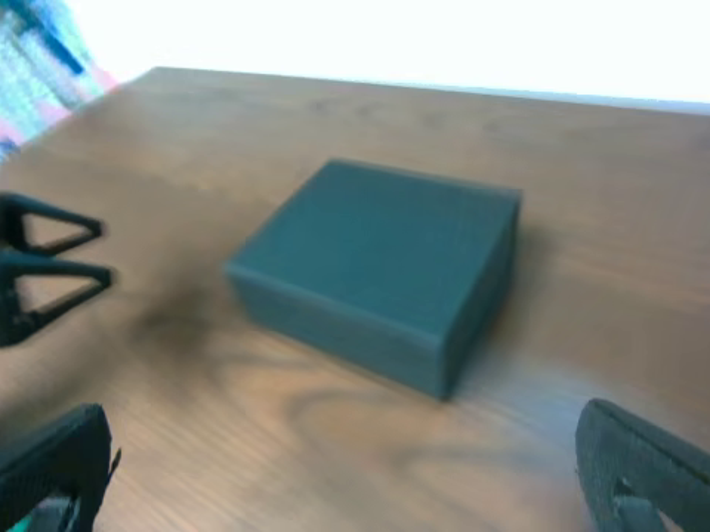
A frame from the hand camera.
(1) Please tell me whether the spot at (x=497, y=407) or the spot at (x=573, y=129) is farther from the camera.
Solution: The farther one is the spot at (x=573, y=129).
(2) The spot at (x=506, y=95) and the spot at (x=96, y=346): which one is nearer to the camera?
Solution: The spot at (x=96, y=346) is the nearer one.
(3) What's the z-distance of the spot at (x=361, y=129) from the camera, in inches?
Solution: Approximately 28.2in.
(4) How far off is the spot at (x=261, y=451) from whoever took this picture, in inches?
Solution: 15.0in or so.
(5) What depth would a depth sensor at the camera report for the spot at (x=64, y=503), in inches?
Solution: The spot at (x=64, y=503) sits about 3.2in away.
(6) what is distance between the spot at (x=497, y=407) and the spot at (x=573, y=129)
Use inches.
Solution: Looks like 16.4in.
